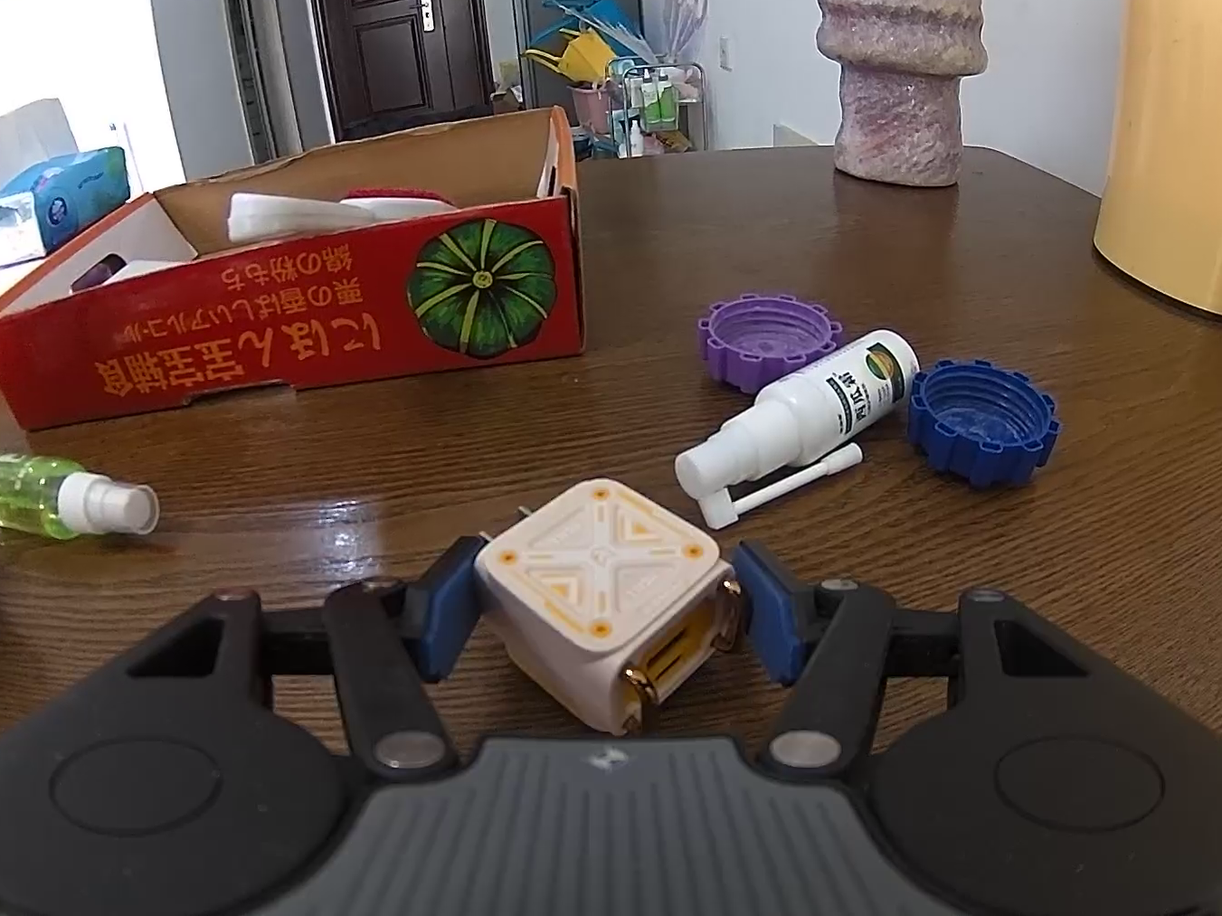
1. How wide does the hand have to open to take the white spray bottle at (809, 410)?
about 1.3in
2. Tell me which of the vase at (904, 31) and the white spray bottle at (809, 410) is more distant from the lens.
the vase
3. I want the one farther from the camera, the purple cap at (768, 338) or the blue cap at (980, 415).
the purple cap
4. How far does the vase at (904, 31) sit from the purple cap at (768, 338)?
about 12.3in
